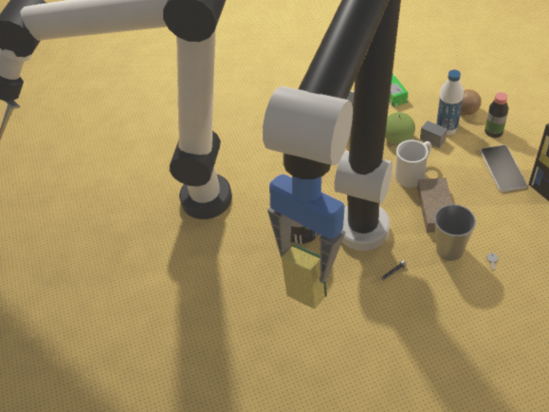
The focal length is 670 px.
- the surface at (285, 217) or the block near (433, 134) nearer to camera
- the surface at (285, 217)
- How far does the camera sit from the cup near (453, 224)? Round it. Write numbers in words.
- five feet
- Kindly provide the distance between the surface at (146, 256) and the cup near (453, 224). Round it. Write numbers in words.
- two feet
- Give the depth of the surface at (499, 134) relative to the camera. Round it. Write numbers in words.
- six feet
- Am I right that the surface at (244, 85) is closer to the camera than the phone near (503, 168), or not? Answer yes or no.
- no
- What is the distance between the camera and the surface at (192, 207)? Round it. Write numbers in words.
- five feet
